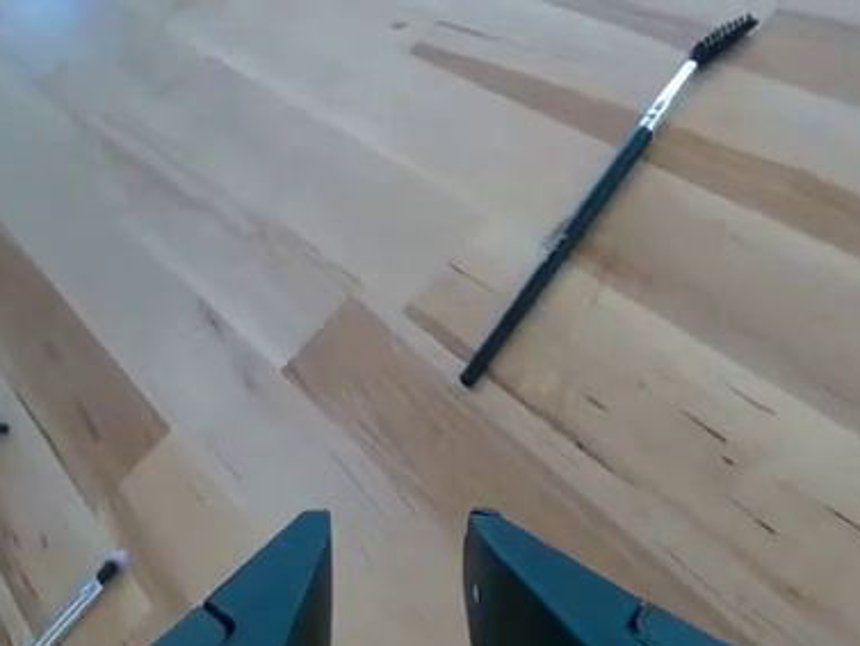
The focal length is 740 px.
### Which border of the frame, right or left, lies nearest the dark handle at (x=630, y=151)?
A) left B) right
B) right

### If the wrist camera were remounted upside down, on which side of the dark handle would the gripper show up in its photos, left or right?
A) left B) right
B) right

